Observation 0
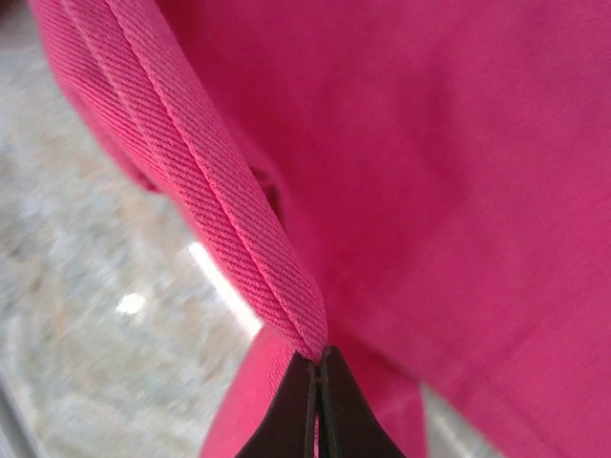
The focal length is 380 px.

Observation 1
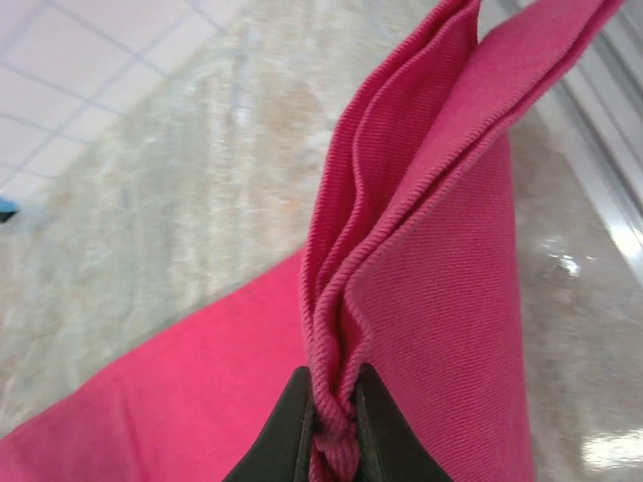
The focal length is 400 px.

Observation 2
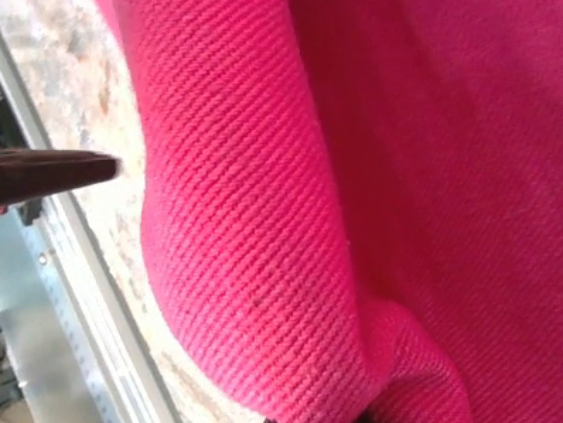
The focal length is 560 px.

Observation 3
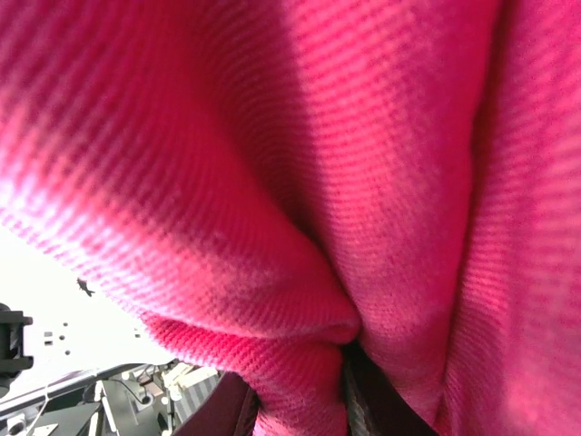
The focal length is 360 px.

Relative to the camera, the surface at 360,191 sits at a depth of 6.3 cm.
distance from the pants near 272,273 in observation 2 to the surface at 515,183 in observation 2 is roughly 5.5 cm
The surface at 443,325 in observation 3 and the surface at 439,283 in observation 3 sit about 1.5 cm from each other.
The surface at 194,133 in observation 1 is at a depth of 35.9 cm.
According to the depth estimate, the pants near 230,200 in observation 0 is 9.6 cm from the camera.
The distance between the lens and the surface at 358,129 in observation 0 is 22.2 cm.
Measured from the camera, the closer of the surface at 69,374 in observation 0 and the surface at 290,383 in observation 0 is the surface at 290,383 in observation 0.
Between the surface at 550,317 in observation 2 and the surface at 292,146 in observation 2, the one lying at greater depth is the surface at 550,317 in observation 2.
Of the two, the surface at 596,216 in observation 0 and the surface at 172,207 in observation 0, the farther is the surface at 172,207 in observation 0.
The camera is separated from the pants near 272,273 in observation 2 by 7.3 cm.
